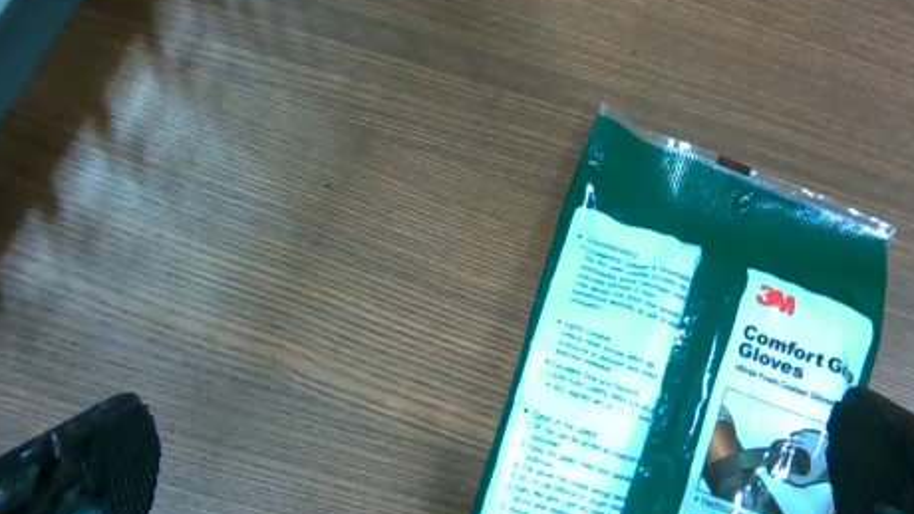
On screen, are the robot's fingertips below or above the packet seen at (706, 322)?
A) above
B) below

B

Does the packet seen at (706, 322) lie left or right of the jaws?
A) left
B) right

B

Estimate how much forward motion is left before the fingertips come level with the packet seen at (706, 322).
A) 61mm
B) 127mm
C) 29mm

B

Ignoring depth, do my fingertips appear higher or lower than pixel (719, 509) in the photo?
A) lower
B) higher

B

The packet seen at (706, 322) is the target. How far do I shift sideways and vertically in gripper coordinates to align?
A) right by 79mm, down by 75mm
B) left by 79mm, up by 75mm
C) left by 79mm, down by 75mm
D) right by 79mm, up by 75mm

A

